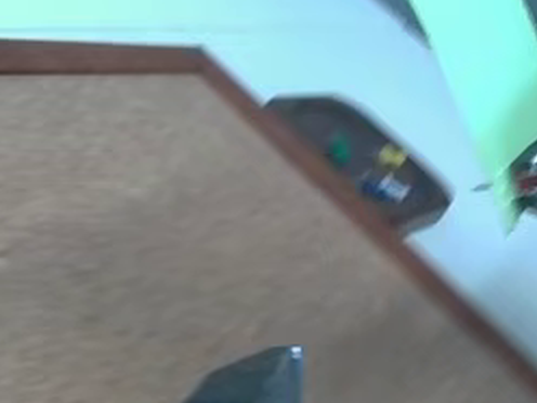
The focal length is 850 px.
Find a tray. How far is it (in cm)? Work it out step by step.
Position in the image: (358, 163)
Edges: (299, 96), (435, 220)
Size in the image = sqrt((435 - 299)**2 + (220 - 96)**2) = 184 px
True size ~ 9.3 cm
Depth = focal length * true size / size in the image = 850 * 9.3 / 184 = 43.0 cm
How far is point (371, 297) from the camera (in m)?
0.319
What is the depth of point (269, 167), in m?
0.350
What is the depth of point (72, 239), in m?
0.246
